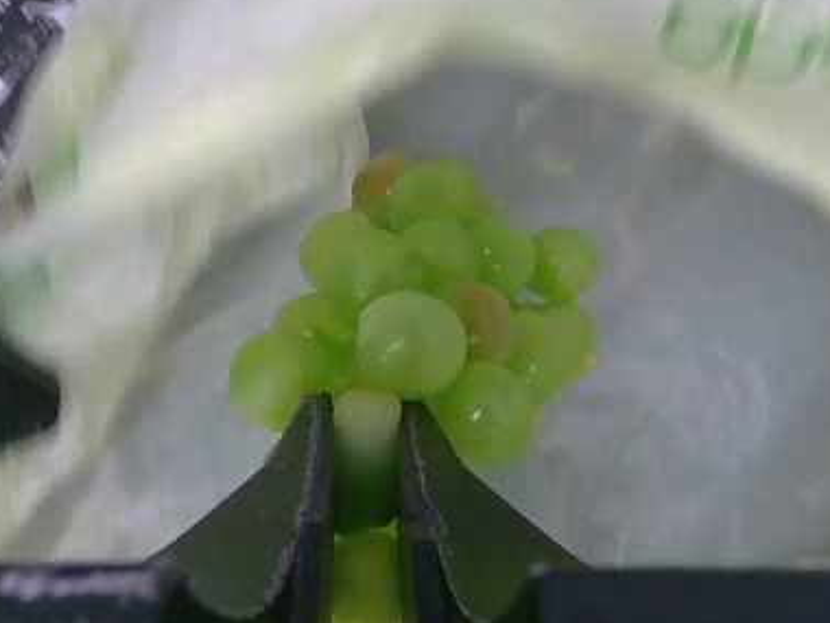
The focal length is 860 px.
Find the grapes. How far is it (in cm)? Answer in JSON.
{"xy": [424, 324], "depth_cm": 14.5}
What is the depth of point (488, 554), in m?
0.08
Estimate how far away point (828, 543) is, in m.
0.26
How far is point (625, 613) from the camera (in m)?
0.03
